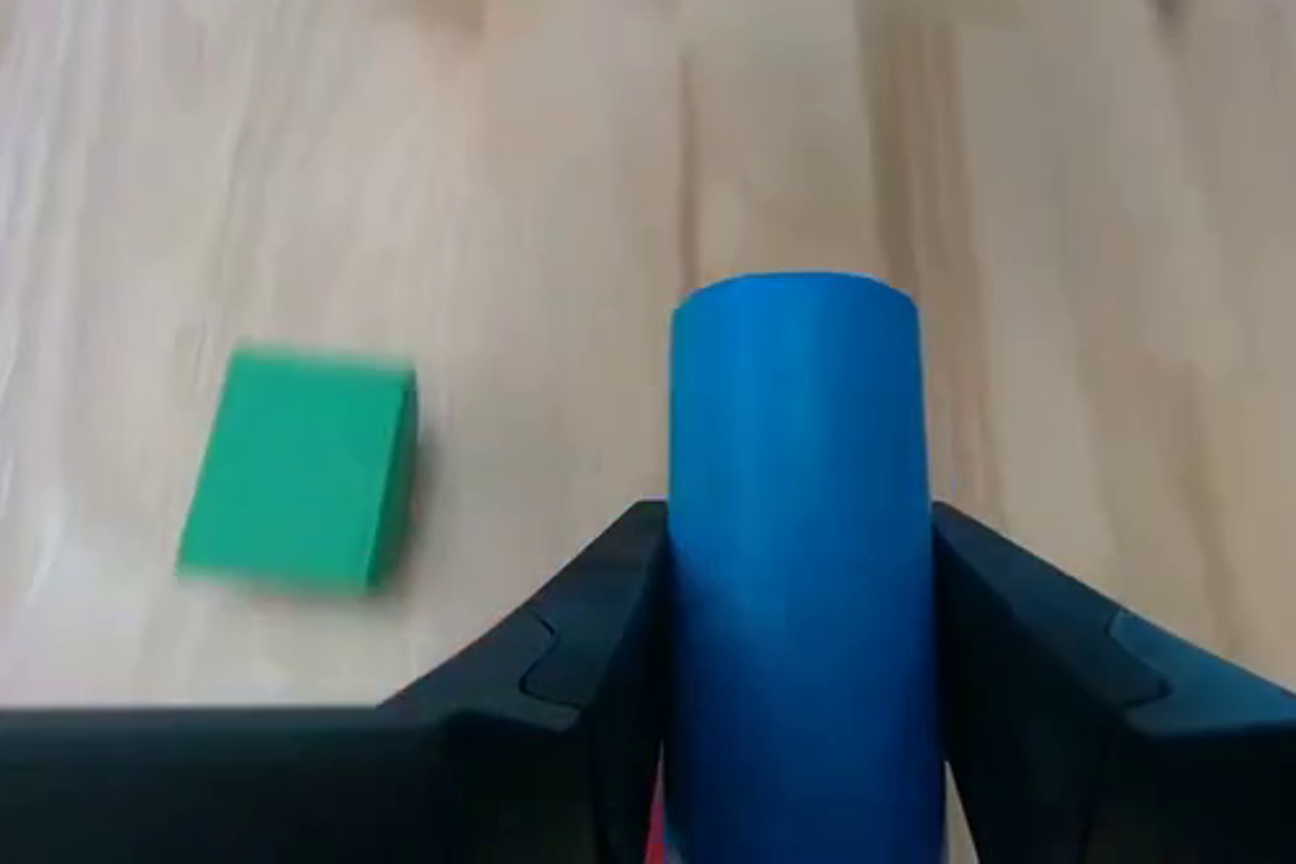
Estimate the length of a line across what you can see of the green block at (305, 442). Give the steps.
True size ≈ 3.9 cm
Opposite edges: (288, 590), (316, 352)
Apparent size = √((316 − 288)² + (590 − 352)²) = 240 px
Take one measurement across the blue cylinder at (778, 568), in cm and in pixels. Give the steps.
True size ≈ 2.7 cm
Opposite edges: (672, 568), (932, 568)
Apparent size = 932 − 672 = 260 px
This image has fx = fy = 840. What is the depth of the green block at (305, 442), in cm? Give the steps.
Distance from the camera = focal length × true size ÷ apparent size = 840 × 3.9 ÷ 240 = 13.7 cm
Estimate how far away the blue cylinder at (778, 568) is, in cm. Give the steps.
Distance from the camera = focal length × true size ÷ apparent size = 840 × 2.7 ÷ 260 = 8.7 cm
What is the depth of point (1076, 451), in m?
0.19
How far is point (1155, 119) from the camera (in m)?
0.23
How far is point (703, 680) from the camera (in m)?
0.08
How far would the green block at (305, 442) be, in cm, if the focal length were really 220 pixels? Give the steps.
Distance from the camera = focal length × true size ÷ apparent size = 220 × 3.9 ÷ 240 = 3.6 cm
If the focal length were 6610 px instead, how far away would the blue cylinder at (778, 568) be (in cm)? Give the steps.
Distance from the camera = focal length × true size ÷ apparent size = 6610 × 2.7 ÷ 260 = 68.6 cm
